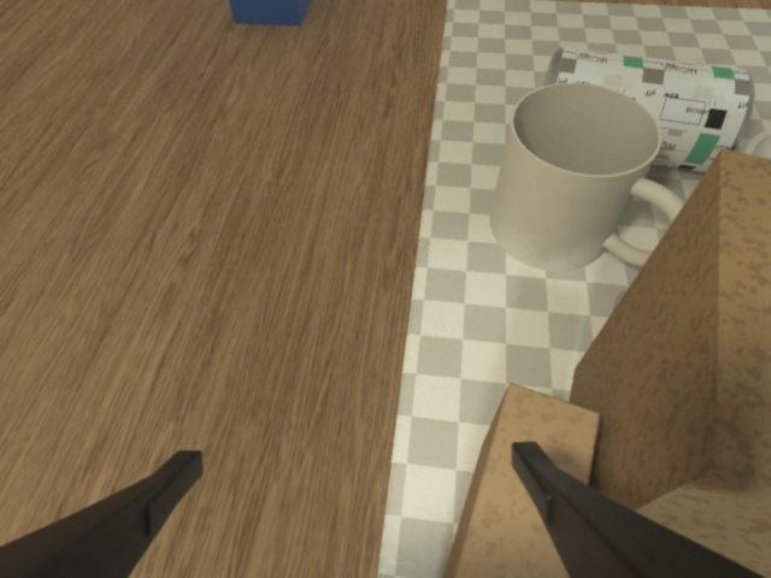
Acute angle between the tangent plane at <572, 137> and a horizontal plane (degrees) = 90
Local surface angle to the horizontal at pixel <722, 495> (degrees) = 90
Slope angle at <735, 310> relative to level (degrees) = 0
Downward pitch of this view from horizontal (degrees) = 56
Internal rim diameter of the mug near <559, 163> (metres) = 0.075
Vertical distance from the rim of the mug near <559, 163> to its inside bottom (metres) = 0.074
